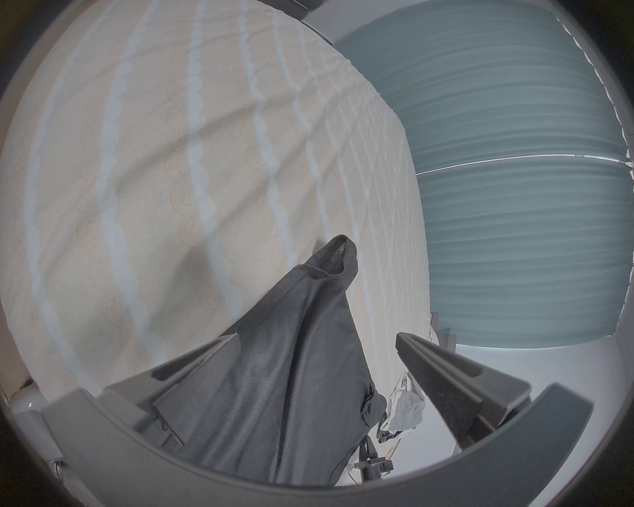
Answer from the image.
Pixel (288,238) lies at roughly 8 inches from the camera.
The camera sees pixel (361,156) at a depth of 14 inches.
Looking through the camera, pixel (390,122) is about 26 inches away.
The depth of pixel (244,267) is 6 inches.
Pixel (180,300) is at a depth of 4 inches.
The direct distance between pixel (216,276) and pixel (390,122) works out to 38 inches.
